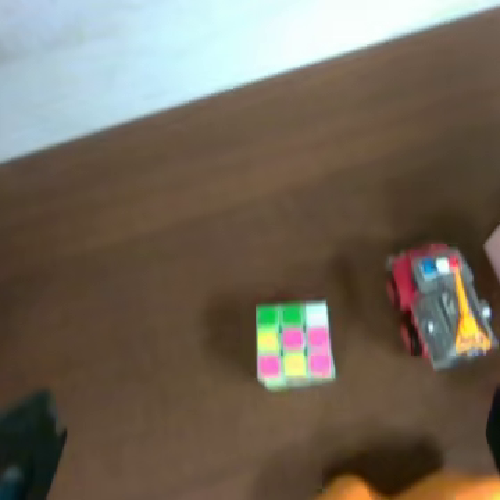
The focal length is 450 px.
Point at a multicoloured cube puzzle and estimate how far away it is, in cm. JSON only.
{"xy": [295, 356], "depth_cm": 34.0}
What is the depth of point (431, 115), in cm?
47.8
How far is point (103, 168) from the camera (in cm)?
49.6
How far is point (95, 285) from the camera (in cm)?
44.2
